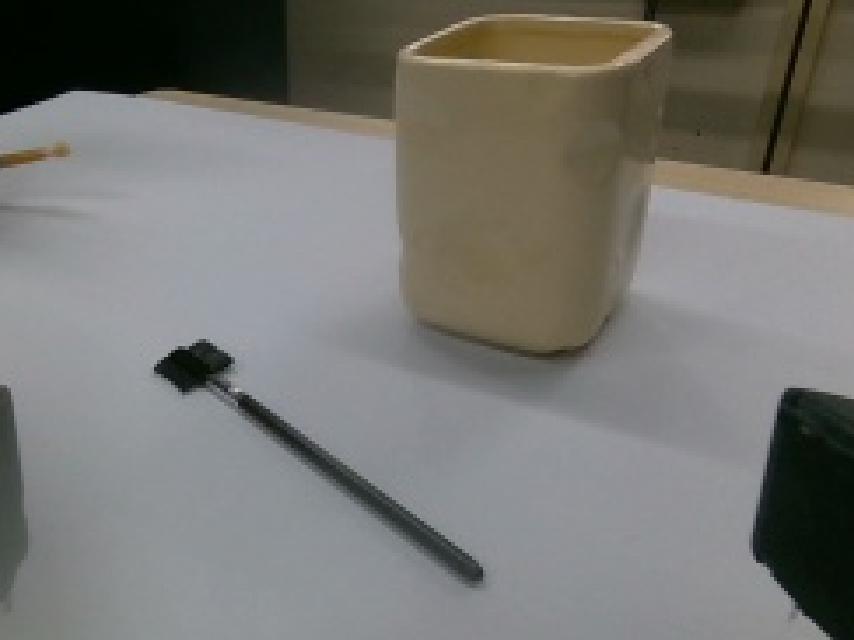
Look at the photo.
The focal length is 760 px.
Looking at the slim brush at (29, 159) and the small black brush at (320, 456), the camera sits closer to the small black brush.
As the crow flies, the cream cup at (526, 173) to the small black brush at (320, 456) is 11.8 centimeters.
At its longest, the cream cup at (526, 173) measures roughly 13.6 centimeters.
